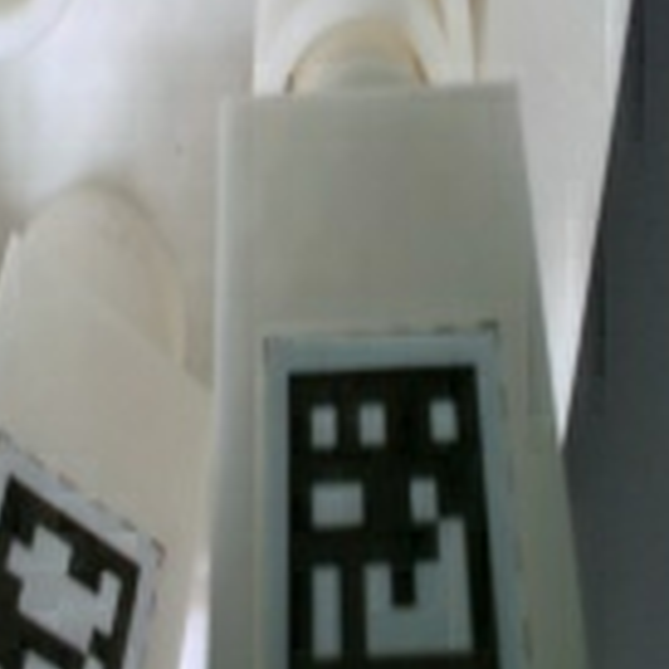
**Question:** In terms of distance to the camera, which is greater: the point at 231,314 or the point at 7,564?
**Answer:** the point at 7,564

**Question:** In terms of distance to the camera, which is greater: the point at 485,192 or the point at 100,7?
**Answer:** the point at 100,7

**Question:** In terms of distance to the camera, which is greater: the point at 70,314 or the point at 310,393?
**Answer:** the point at 70,314

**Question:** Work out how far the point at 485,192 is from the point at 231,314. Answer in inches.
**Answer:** ~1.1 inches

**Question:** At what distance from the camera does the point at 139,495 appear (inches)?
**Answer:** ~4.8 inches

